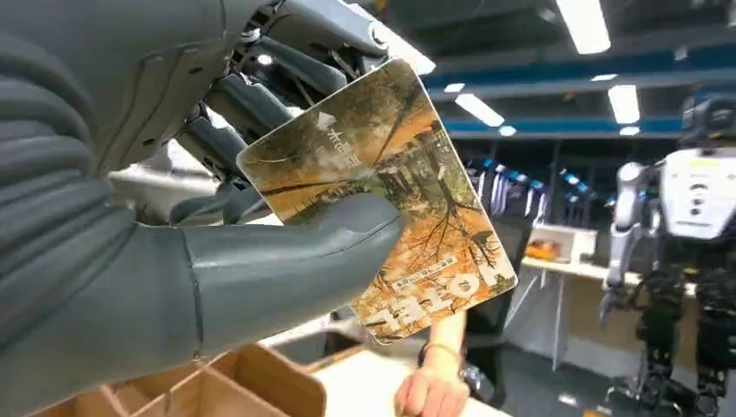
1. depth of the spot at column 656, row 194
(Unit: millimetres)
1362
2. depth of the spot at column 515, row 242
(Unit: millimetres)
922
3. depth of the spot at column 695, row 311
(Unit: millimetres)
1268
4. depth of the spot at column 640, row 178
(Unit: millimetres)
1401
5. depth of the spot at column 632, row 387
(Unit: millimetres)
1827
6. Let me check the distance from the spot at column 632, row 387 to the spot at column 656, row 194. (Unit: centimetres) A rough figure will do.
107
